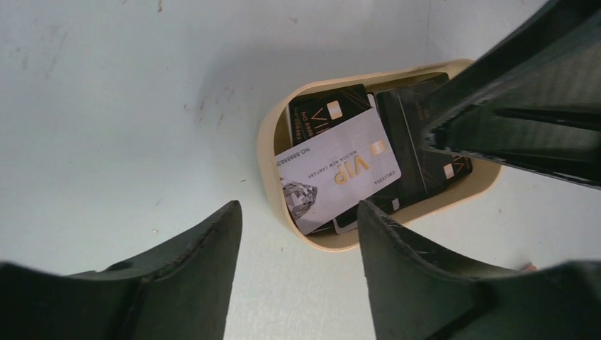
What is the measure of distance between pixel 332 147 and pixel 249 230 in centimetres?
7.9

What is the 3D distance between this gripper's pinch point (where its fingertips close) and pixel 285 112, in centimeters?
6.9

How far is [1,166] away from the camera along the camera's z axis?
0.156 m

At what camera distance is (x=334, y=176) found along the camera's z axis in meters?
0.200

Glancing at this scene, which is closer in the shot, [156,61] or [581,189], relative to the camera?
[156,61]

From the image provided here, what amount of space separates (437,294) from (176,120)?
0.568ft

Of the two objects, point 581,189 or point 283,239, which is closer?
point 283,239

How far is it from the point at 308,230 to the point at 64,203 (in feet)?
0.459

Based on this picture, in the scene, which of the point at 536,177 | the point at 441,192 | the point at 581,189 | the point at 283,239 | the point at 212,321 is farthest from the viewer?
the point at 581,189

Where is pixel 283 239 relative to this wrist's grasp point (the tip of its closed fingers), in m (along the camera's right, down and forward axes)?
(-0.012, 0.030, 0.065)

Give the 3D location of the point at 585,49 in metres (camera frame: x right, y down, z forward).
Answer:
(0.104, -0.045, 0.111)

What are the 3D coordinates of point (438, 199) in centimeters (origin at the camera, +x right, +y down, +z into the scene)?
(10.1, 2.1, 22.6)

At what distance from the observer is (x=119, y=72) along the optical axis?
175mm

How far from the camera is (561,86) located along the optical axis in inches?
4.73

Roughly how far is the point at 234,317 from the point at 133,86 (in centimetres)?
16.0

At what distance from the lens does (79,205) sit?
169mm

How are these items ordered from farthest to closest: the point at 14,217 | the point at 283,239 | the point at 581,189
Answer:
the point at 581,189 → the point at 283,239 → the point at 14,217

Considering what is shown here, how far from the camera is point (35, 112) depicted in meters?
0.161

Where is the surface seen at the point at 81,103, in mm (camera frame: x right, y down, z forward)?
(-123, -38, 168)

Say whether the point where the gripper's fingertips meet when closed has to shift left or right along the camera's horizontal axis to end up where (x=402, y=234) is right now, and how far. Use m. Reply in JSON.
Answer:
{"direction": "right", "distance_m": 0.034}

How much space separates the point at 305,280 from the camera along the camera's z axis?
0.728 ft

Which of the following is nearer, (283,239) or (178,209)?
(178,209)

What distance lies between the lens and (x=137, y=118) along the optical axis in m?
0.179

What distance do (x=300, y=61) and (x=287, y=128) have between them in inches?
2.24

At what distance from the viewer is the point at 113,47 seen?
0.568 ft

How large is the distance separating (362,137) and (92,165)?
165 millimetres

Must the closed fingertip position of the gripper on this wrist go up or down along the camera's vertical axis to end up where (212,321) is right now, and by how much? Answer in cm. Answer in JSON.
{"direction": "down", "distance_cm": 3.1}
